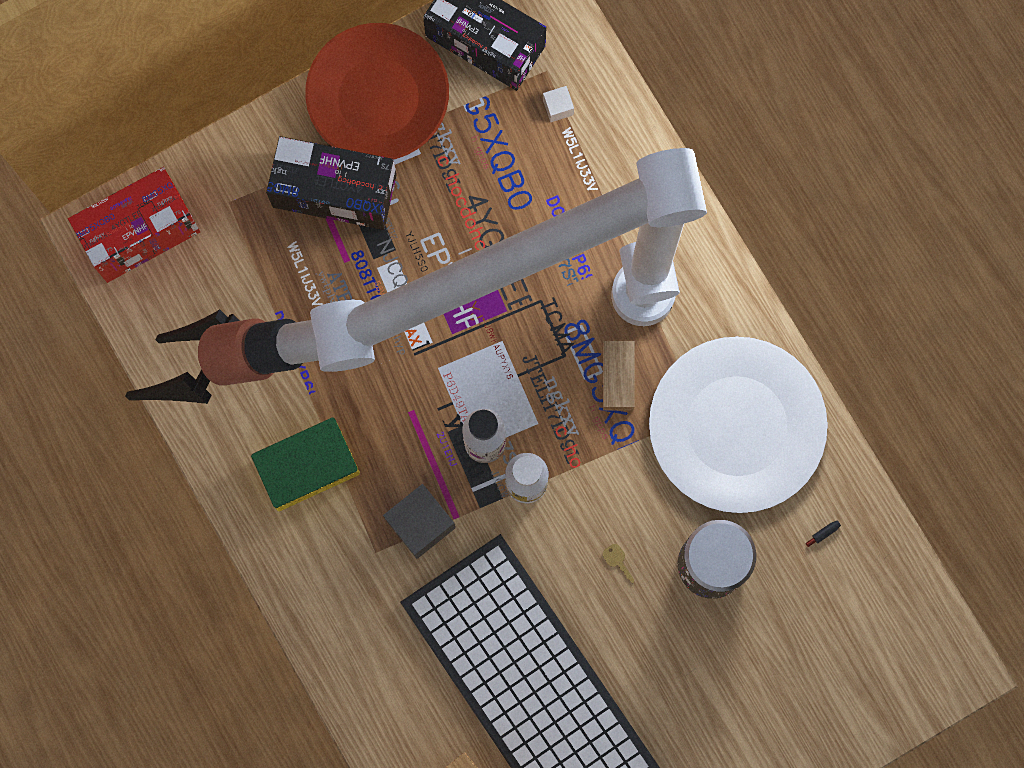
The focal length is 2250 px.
the box at pixel column 487, row 36 depth: 2.4 m.
pixel column 419, row 502 / the plate at pixel column 738, row 424 distance: 0.4 m.
pixel column 419, row 502 distance from viewpoint: 2.4 m.
direct distance the can at pixel column 716, row 559–the box at pixel column 487, row 36: 0.6 m.
the keyboard at pixel column 521, row 667 distance from viewpoint: 2.4 m.
